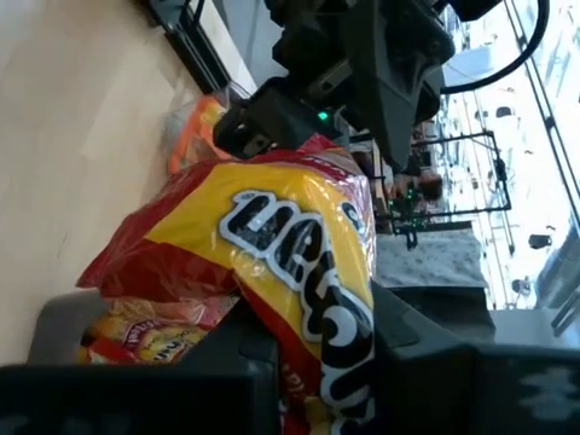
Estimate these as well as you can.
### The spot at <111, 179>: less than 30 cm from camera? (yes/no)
No.

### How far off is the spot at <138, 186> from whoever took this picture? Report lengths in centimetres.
44.4 cm.

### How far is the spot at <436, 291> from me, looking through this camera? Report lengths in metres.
5.041 m.

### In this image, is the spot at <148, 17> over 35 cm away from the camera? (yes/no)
Yes.

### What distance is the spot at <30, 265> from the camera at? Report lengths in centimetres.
30.7 cm.

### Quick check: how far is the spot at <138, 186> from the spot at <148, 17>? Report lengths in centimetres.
23.2 cm.

